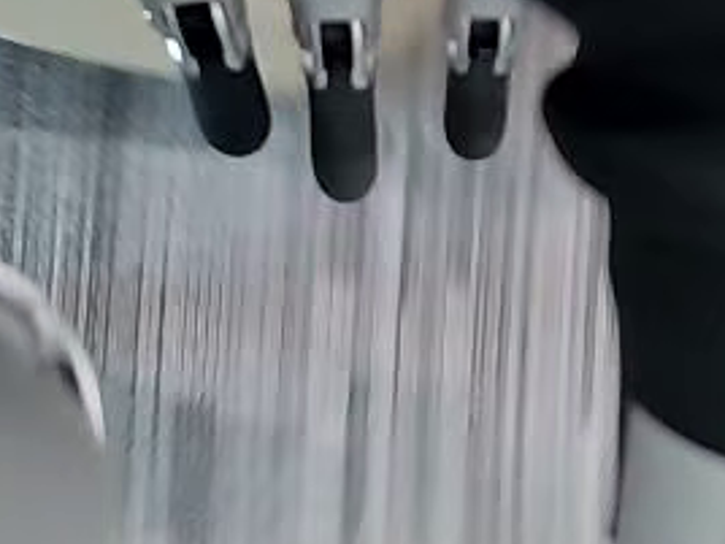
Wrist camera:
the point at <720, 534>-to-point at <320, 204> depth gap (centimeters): 53.0
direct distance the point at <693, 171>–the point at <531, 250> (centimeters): 60.6
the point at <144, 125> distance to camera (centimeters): 56.2
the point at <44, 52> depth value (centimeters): 54.6
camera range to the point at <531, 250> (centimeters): 65.4
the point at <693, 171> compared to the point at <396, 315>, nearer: point at <693, 171>
